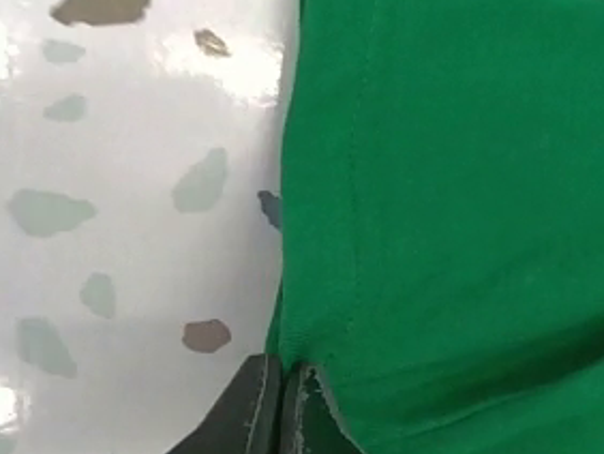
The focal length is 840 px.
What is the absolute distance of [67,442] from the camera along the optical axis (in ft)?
0.599

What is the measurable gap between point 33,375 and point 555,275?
0.386 ft

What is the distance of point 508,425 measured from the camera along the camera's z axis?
0.192 meters

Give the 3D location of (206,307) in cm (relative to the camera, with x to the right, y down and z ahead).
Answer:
(-2.1, 1.8, 18.4)

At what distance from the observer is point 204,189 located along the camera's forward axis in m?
0.181

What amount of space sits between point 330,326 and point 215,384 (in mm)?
29

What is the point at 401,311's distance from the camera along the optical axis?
0.607ft

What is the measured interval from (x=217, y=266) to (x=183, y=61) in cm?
4.4

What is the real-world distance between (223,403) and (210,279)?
67mm

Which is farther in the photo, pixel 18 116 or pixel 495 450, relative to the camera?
pixel 495 450

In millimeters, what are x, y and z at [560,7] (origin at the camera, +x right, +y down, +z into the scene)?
(57, -49, 184)

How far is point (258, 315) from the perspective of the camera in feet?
0.609

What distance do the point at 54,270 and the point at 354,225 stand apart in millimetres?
65

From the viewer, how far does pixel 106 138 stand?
0.578ft

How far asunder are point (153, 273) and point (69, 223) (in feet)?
0.066

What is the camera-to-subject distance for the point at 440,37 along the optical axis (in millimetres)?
181

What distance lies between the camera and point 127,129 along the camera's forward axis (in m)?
0.177

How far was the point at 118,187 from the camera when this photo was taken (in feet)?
0.583

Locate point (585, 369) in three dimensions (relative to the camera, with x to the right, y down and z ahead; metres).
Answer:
(0.067, 0.034, 0.194)
